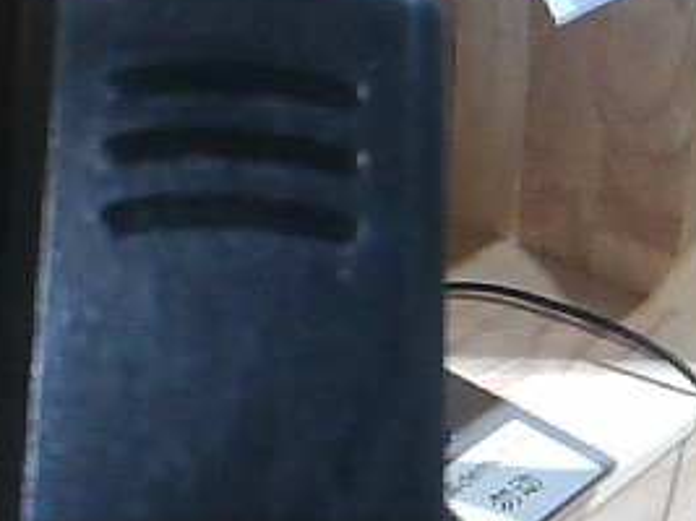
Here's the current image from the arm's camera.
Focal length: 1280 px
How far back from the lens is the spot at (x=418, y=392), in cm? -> I'd say 9.2 cm.
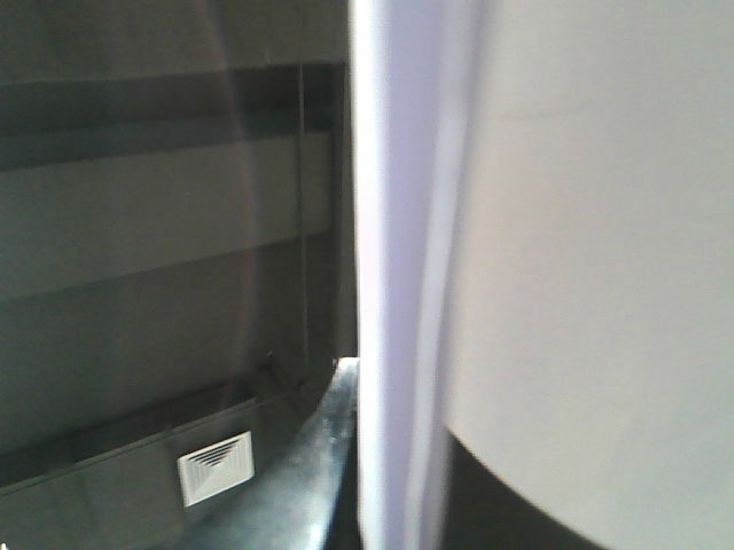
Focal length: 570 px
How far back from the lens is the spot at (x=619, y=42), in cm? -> I'd say 21.3 cm.
